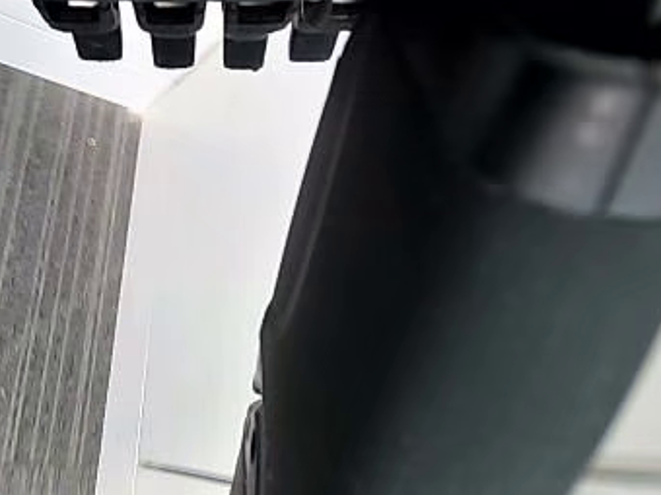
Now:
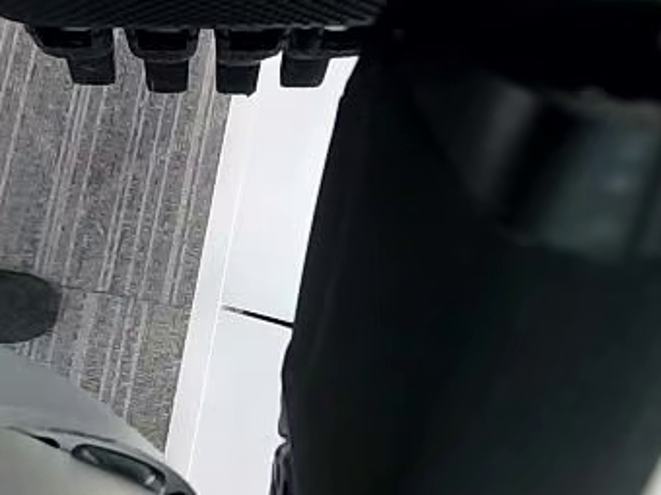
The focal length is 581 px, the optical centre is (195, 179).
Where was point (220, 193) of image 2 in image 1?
[121, 346]
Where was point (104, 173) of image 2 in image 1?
[6, 337]
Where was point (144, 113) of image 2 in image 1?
[45, 273]
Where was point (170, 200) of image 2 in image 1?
[71, 358]
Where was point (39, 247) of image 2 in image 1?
out of view
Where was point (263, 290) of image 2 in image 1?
[191, 444]
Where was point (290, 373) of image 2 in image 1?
on the gripper
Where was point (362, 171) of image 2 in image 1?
on the gripper
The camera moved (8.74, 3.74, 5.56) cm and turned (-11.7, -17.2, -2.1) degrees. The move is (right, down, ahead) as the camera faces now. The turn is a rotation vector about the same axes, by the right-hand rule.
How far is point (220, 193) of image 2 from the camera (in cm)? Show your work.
Match in image 1: (121, 346)
Lens distortion: small
Corrected for the turn = (121, 346) rotated by (11.7, 17.2, 2.1) degrees = (293, 223)
Disparity in x = 293 - 220 = 73 px
Pixels from centre = 293 - 195 = 98 px
Depth = (focal length * move right - pixels from centre * move ahead) / disparity = (581 * 8.74 - 98 * 5.56) / 73 = (5077.94 - 544.88) / 73 = 4533.06 / 73 = 62.1 cm
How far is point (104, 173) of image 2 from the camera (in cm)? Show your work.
Match in image 1: (6, 337)
Lens distortion: small
Corrected for the turn = (6, 337) rotated by (11.7, 17.2, 2.1) degrees = (187, 206)
Disparity in x = 187 - 104 = 83 px
Pixels from centre = 187 - 195 = -8 px
Depth = (focal length * move right - pixels from centre * move ahead) / disparity = (581 * 8.74 - (-8) * 5.56) / 83 = (5077.94 - (-44.48)) / 83 = 5122.42 / 83 = 61.7 cm
